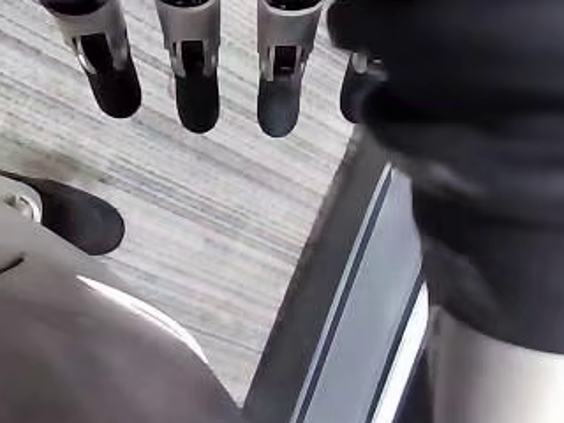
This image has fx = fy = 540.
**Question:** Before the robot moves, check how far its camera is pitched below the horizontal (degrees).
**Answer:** 67 deg

